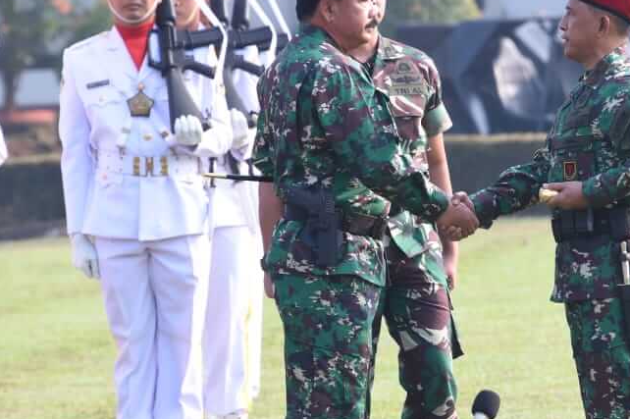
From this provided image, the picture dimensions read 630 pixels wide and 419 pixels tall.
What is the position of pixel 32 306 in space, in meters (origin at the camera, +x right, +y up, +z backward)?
(-2.54, -0.88, -35.61)

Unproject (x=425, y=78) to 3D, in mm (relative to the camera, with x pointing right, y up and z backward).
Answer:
(400, 473, -14257)

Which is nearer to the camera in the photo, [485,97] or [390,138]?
[390,138]

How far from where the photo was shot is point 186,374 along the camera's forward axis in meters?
17.6

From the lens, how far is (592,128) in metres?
13.1

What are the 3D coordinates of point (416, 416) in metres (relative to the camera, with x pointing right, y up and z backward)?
(0.37, -0.75, -14.26)

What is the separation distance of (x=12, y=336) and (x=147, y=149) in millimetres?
14075

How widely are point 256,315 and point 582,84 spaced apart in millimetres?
7212

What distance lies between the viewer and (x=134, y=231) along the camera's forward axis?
678 inches

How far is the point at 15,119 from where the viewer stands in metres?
73.3

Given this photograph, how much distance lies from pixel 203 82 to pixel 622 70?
5.21 m

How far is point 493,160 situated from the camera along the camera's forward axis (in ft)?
179

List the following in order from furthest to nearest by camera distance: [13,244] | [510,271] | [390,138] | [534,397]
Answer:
1. [13,244]
2. [510,271]
3. [534,397]
4. [390,138]

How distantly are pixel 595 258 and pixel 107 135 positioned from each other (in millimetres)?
4728

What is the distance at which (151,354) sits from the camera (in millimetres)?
17648

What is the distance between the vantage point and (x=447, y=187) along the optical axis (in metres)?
14.6

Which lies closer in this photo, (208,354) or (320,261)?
(320,261)

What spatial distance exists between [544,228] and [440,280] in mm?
34834

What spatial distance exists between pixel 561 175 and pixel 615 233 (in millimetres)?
340

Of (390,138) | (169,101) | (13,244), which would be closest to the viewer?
(390,138)

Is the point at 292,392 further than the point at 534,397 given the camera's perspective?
No

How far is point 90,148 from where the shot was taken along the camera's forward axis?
17649 mm

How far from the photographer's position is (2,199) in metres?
58.8
